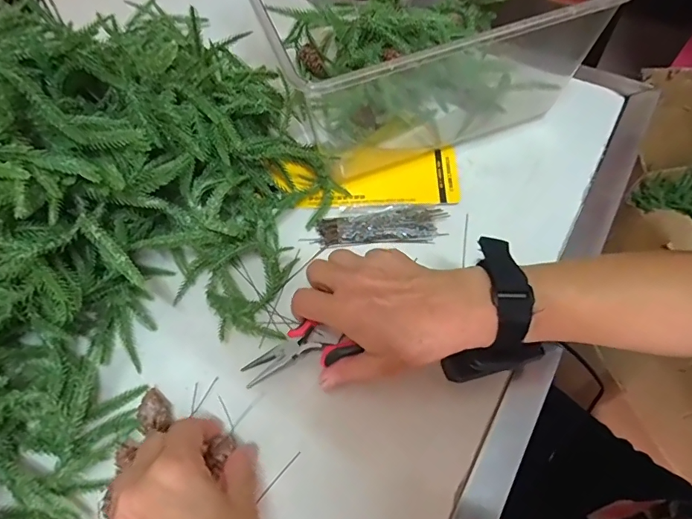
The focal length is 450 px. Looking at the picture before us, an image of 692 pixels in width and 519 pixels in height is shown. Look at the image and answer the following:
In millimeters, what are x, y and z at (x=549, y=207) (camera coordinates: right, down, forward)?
(196, -51, 436)

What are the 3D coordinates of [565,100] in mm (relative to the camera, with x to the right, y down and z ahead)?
(244, -177, 502)

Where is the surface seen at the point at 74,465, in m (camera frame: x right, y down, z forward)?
(-0.197, 0.150, 0.327)

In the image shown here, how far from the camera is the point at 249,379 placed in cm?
36.1

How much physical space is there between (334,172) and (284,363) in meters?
0.196

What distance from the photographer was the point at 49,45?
0.411 m

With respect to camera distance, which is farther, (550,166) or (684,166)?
(684,166)

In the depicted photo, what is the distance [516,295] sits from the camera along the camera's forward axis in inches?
11.24

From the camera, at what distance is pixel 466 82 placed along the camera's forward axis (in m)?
0.477

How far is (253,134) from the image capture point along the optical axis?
0.453 m

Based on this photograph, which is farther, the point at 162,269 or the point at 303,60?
the point at 303,60

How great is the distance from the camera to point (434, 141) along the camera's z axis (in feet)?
1.556

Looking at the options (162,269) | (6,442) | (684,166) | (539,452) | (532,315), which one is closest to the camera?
(532,315)

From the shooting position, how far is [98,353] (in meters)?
0.376

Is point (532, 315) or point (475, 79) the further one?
point (475, 79)

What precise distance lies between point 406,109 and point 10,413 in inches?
17.22

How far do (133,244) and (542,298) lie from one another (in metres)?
0.316

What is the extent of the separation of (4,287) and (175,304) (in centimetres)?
12.4

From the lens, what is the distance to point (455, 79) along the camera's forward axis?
479 millimetres

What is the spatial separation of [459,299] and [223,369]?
201mm

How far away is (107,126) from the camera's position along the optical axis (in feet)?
1.167

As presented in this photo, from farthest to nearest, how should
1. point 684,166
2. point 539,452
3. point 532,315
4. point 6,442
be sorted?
1. point 684,166
2. point 539,452
3. point 6,442
4. point 532,315

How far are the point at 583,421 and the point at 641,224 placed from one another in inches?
15.32
